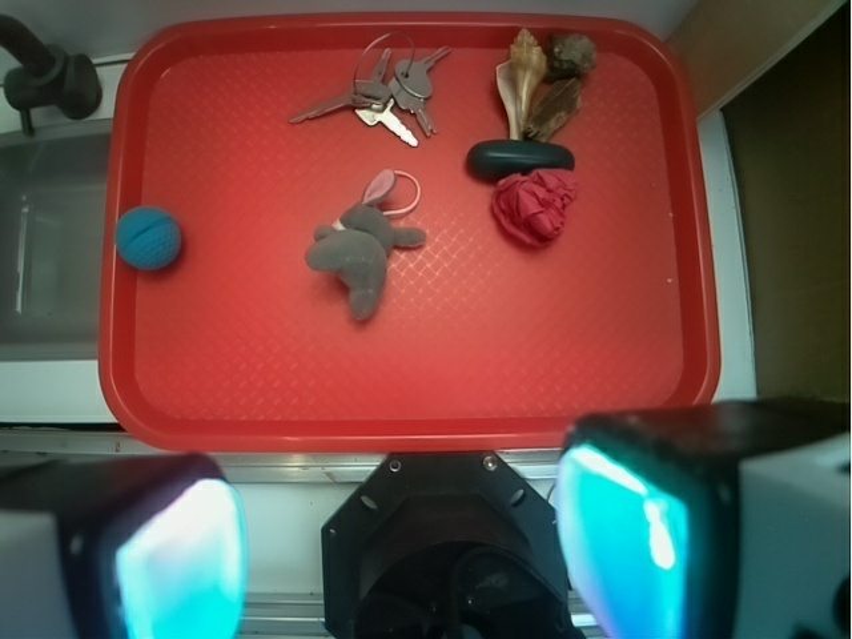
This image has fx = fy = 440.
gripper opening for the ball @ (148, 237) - 41 mm
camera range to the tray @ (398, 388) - 303 mm
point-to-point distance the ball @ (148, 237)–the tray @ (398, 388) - 195 mm
